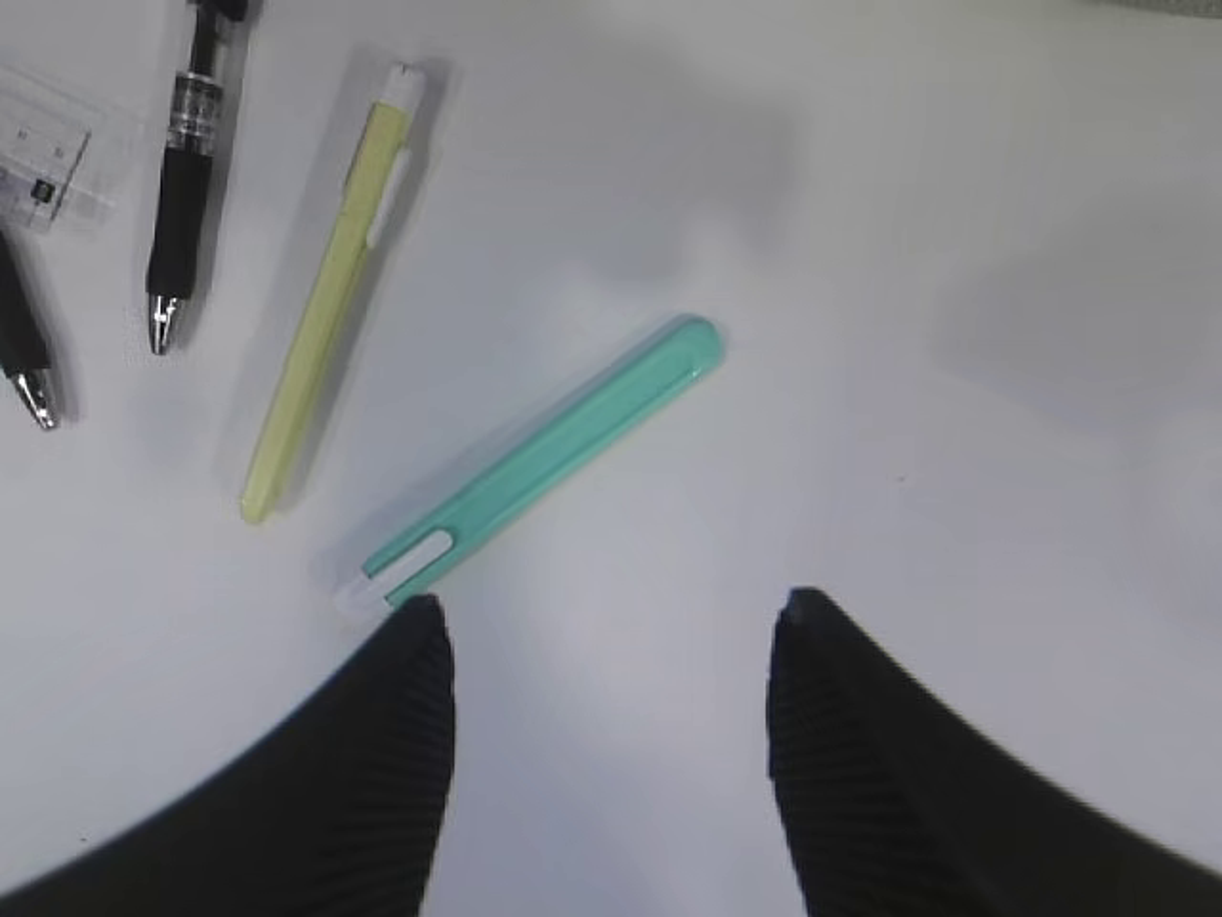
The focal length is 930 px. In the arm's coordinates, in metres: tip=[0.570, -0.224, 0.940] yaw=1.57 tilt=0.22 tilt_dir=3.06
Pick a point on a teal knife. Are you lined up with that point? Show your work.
Teal knife: at (545, 461)
Going straight down, the gripper lands at: (586, 409)
Offset right in the picture ≈ -0.012 m
Offset up in the picture ≈ -0.014 m
Picture right, in the arm's axes = (cos(yaw), sin(yaw)) = (cos(1.57), sin(1.57)) = (0.001, 1.000)
Picture up, in the arm's axes = (-sin(yaw), cos(yaw)) = (-1.000, 0.001)
Move = offset right · picture right + offset up · picture up = -0.012 · (0.001, 1.000) + (-0.014) · (-1.000, 0.001) = (0.014, -0.012) m
New position = tip + move = (0.570, -0.224) + (0.014, -0.012) = (0.584, -0.236) m
Length of the move = √(0.014² + (-0.012)²) = 0.018 m
Lined up (within 0.02 m)? 0.018 < 0.02, so yes
